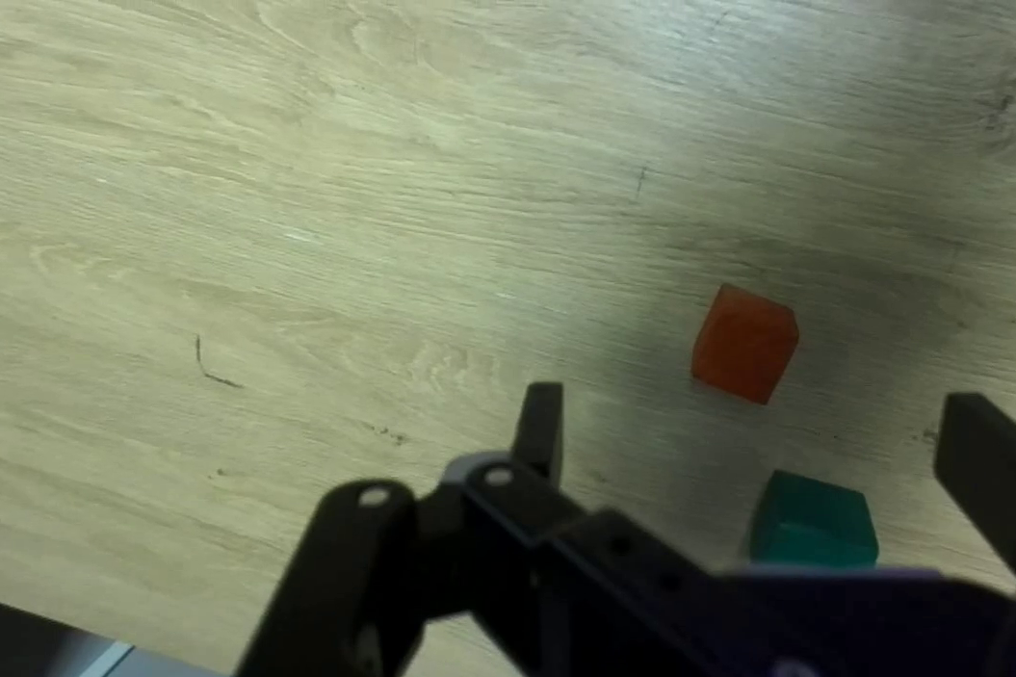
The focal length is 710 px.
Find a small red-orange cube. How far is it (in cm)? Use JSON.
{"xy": [745, 345], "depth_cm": 33.7}
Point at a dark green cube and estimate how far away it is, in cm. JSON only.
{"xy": [817, 523], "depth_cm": 35.6}
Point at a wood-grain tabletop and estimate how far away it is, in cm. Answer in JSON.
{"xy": [300, 221], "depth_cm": 38.4}
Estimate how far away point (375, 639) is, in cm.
8.6
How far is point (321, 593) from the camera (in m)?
0.087
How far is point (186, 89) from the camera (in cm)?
36.6
